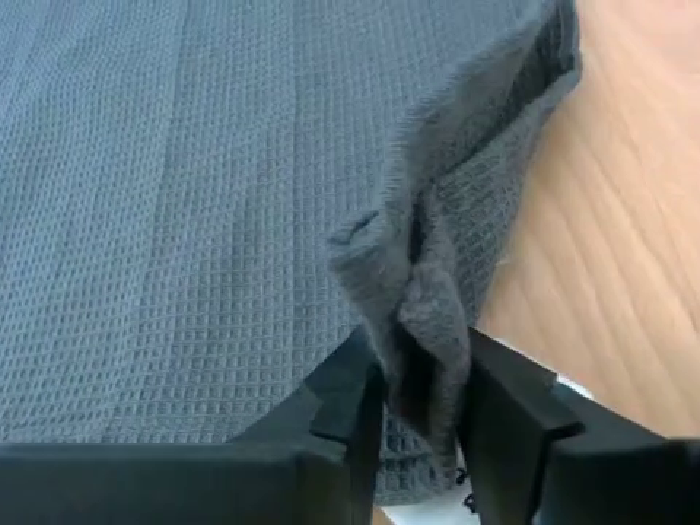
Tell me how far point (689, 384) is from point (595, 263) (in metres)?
0.034

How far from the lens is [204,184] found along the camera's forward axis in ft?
0.541

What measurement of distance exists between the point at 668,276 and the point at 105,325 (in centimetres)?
16.0

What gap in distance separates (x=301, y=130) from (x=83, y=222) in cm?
8.4

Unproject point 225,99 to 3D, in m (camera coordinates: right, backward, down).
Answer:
(-0.047, -0.179, -0.061)

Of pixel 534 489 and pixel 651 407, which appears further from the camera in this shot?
pixel 651 407

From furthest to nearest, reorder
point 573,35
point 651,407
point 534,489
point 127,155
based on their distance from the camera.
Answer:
point 127,155 > point 573,35 > point 651,407 > point 534,489

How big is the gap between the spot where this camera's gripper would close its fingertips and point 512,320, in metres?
0.030

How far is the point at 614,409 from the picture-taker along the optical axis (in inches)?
4.13

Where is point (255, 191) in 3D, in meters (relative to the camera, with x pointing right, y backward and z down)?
(-0.031, -0.159, -0.024)

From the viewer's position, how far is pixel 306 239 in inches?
5.77

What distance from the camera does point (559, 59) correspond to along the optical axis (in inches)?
5.50

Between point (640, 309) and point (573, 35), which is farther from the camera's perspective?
point (573, 35)

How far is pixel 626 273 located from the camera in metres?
0.116

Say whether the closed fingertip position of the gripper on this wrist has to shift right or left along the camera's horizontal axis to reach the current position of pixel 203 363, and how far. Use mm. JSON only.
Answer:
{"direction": "left", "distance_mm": 56}

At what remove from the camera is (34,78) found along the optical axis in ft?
0.698

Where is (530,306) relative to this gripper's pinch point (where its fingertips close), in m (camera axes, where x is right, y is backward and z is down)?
(0.033, -0.011, -0.009)

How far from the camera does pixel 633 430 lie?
2.31 inches

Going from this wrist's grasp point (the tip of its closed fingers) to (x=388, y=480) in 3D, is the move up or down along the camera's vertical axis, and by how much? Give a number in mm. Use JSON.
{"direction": "down", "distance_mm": 29}

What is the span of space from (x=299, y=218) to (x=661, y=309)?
0.102m

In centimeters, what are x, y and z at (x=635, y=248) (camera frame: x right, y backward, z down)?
(7.3, -11.7, -0.4)

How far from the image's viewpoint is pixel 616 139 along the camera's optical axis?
0.426ft

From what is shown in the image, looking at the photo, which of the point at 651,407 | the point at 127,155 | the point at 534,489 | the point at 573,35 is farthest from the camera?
the point at 127,155

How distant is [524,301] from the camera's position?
0.121m

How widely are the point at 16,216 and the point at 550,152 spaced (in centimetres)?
18.8

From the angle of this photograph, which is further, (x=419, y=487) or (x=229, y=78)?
(x=229, y=78)
